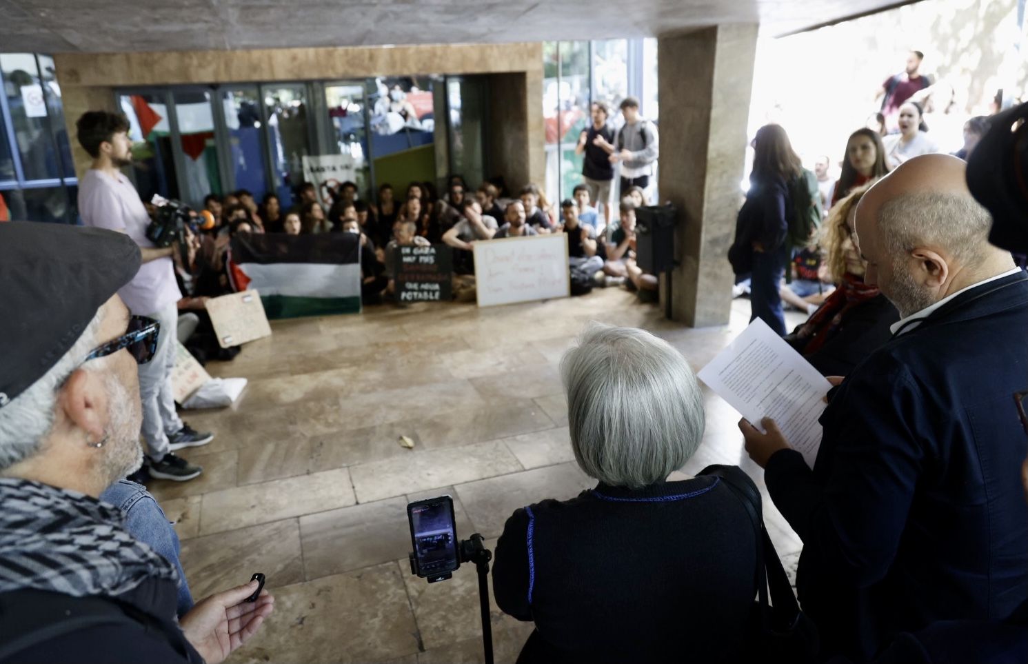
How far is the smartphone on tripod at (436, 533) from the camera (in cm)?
156.2
